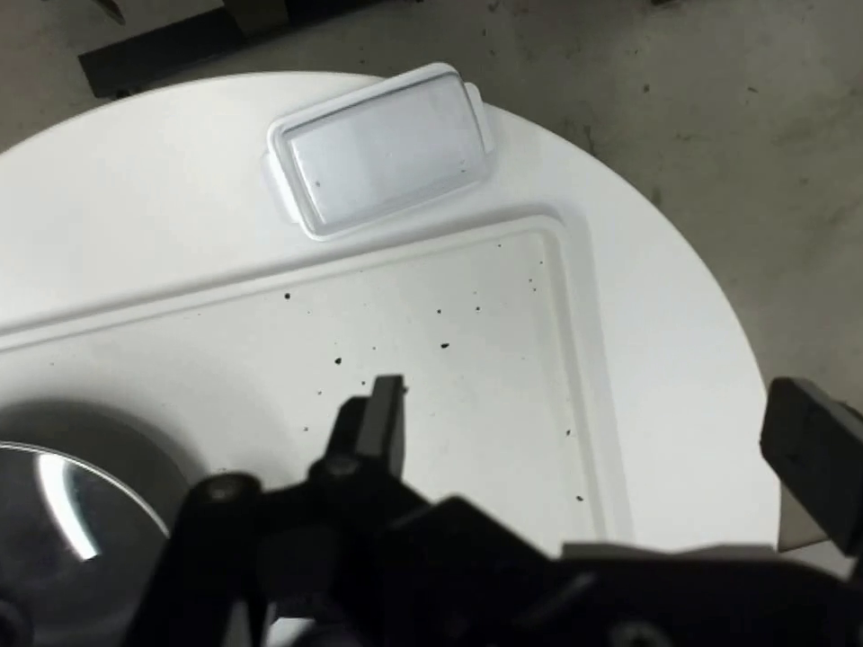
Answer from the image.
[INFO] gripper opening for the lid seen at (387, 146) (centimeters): 9.0
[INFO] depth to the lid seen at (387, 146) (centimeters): 48.0
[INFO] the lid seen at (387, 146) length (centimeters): 16.3
